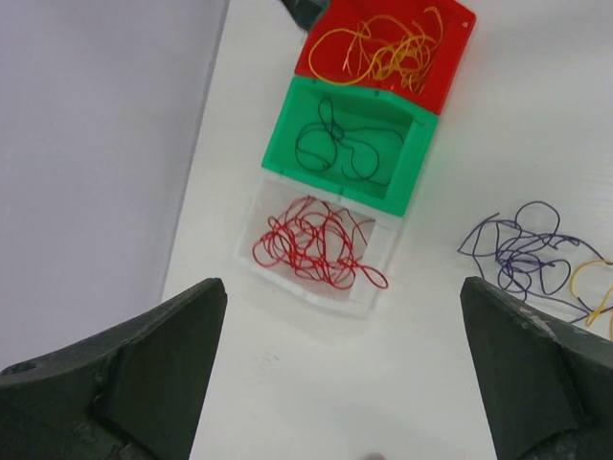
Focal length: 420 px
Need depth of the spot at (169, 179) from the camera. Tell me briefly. Around 716 millimeters.
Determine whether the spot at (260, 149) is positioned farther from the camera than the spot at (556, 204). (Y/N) Y
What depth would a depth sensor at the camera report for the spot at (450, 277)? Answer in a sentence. It's 446 millimeters away.
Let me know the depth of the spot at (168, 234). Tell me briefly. Roughly 733 millimeters from the viewpoint.
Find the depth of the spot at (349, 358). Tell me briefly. About 505 millimeters.
